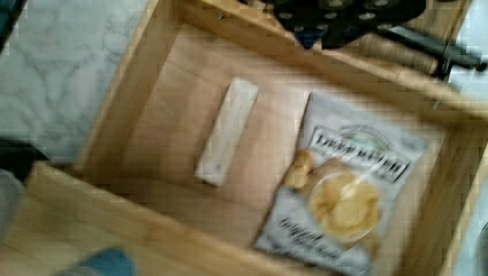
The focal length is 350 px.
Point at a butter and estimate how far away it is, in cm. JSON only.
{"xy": [227, 131], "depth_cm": 37.8}
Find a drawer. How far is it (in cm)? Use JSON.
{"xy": [144, 104], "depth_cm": 40.9}
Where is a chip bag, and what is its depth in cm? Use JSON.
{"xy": [345, 190], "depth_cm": 36.1}
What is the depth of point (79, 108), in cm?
44.4
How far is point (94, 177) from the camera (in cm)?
35.8
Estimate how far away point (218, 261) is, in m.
0.295
